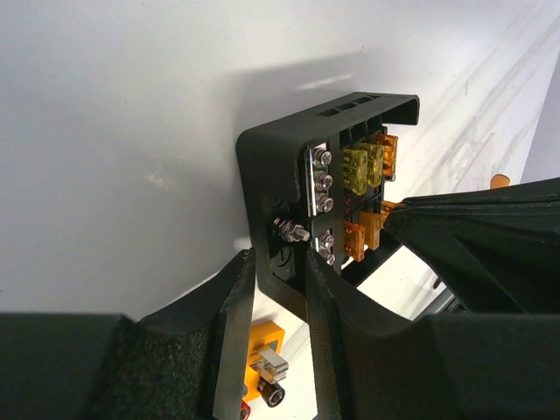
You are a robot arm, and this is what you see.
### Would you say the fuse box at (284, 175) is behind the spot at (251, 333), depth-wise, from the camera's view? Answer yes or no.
no

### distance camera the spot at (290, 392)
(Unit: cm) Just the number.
22.4

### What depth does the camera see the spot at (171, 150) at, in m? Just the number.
0.113

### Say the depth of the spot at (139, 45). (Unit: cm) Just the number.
9.7

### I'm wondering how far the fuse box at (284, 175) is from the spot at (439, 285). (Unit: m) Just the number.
0.361

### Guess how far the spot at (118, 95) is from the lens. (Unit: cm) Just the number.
9.7

